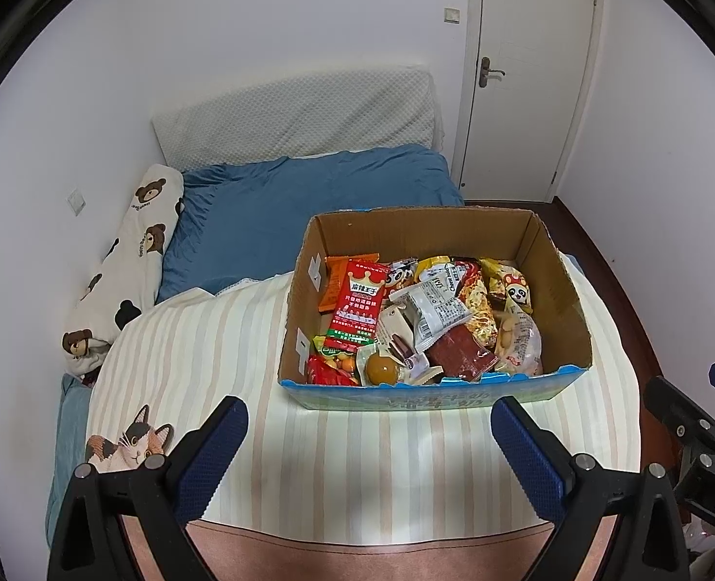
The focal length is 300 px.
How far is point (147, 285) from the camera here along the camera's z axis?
0.905 m

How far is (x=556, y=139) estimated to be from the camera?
1497 mm

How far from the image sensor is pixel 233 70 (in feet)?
3.418

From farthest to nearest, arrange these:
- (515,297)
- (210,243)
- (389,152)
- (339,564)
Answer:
(389,152) → (210,243) → (515,297) → (339,564)

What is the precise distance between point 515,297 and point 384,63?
4.397 ft

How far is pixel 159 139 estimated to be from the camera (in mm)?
1223

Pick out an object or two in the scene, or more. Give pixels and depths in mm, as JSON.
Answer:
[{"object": "striped quilt", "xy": [249, 370], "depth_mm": 385}]

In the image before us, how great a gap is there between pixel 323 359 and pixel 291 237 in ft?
2.505

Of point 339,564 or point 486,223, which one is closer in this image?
point 339,564

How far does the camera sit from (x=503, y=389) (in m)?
0.265

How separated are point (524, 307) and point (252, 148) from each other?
149.5 cm

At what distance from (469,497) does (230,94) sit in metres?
1.663

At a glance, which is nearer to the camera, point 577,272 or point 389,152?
point 577,272

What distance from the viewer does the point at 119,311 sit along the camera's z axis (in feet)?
2.525

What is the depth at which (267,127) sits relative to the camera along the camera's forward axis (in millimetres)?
1307

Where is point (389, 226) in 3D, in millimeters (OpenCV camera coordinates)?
(45, -92, 418)

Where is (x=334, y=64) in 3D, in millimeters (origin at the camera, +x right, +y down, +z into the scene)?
(-118, -1074, 1109)

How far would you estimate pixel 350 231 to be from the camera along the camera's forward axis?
431mm
